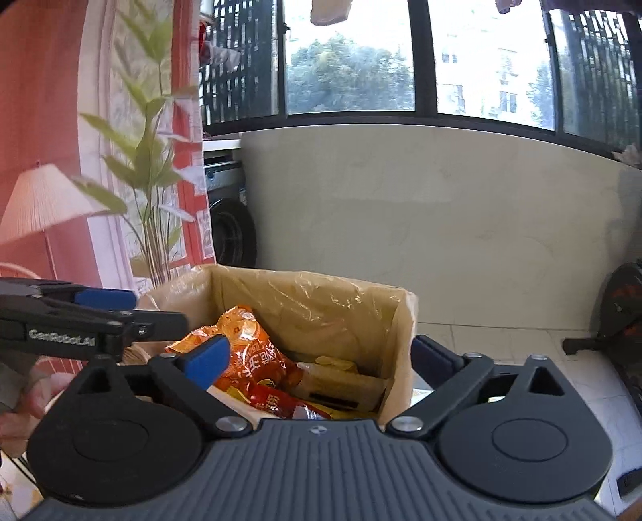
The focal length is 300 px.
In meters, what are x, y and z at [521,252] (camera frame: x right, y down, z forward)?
(1.000, -0.072, 1.236)

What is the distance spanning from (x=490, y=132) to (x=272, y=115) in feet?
3.69

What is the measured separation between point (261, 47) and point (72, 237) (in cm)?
148.2

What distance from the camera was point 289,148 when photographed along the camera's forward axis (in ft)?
4.50

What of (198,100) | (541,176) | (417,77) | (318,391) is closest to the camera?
(318,391)

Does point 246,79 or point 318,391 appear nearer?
point 318,391

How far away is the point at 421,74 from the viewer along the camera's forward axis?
119.4 centimetres

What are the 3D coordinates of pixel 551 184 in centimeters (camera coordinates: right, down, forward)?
(110.9, -39.6, 107.2)

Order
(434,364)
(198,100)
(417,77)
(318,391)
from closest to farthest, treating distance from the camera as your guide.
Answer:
(434,364) → (318,391) → (198,100) → (417,77)

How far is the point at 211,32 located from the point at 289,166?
3.531 ft

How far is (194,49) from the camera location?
2.054ft

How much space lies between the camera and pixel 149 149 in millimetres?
600

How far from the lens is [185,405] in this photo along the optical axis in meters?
0.06

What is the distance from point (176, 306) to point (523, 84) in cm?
171.8

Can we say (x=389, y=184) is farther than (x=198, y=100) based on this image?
Yes

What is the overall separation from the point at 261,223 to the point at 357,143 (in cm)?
64.5

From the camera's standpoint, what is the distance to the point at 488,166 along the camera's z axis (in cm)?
114.9

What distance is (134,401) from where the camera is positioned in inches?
2.24

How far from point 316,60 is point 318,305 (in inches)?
57.59

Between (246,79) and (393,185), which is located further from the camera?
(246,79)

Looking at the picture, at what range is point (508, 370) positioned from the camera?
0.241 feet

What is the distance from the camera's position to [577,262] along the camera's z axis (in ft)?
3.76

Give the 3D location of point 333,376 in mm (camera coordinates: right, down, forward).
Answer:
(16, 132, 344)
